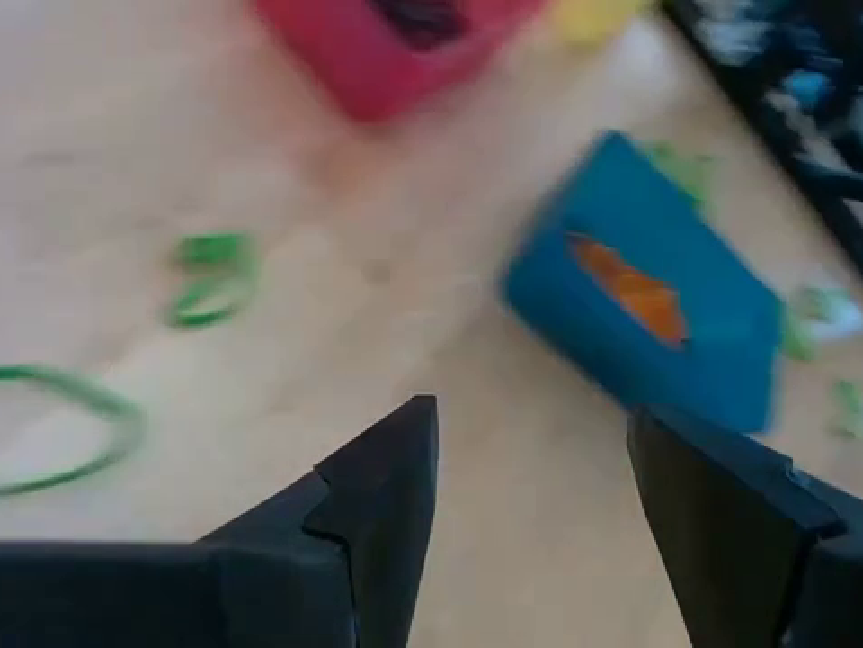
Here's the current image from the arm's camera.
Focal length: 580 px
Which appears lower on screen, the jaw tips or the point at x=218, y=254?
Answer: the jaw tips
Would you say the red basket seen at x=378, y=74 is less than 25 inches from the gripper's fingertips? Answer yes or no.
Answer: yes
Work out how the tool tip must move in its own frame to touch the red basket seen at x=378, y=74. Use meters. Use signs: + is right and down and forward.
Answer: [-0.065, -0.077, 0.233]
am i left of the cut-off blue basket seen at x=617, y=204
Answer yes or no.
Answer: yes
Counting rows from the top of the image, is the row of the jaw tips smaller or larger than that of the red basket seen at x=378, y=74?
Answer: larger
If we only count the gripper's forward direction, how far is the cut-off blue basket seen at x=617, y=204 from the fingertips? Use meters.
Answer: 0.316
